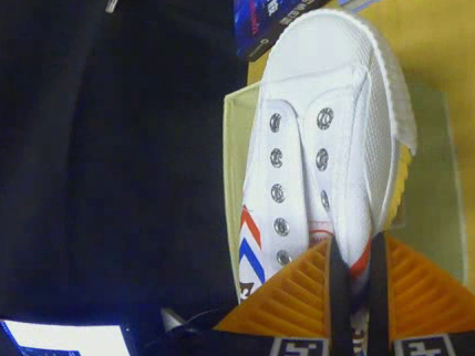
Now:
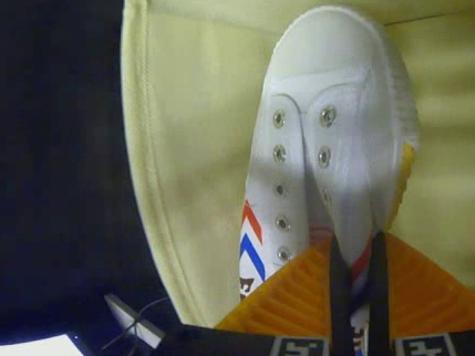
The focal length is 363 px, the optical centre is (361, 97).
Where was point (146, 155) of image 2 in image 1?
[227, 165]
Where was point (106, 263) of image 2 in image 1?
[174, 284]
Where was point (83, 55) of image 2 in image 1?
[174, 126]
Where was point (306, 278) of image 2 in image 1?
on the gripper
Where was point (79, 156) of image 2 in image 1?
[165, 199]
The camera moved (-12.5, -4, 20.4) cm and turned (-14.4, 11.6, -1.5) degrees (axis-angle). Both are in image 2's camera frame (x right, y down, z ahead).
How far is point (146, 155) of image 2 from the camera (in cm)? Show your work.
Match in image 1: (227, 165)
Lens distortion: too large to triangulate
Estimated depth ~ 14.2 cm
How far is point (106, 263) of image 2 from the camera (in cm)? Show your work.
Match in image 1: (174, 284)
Lens distortion: too large to triangulate
Estimated depth ~ 56.2 cm
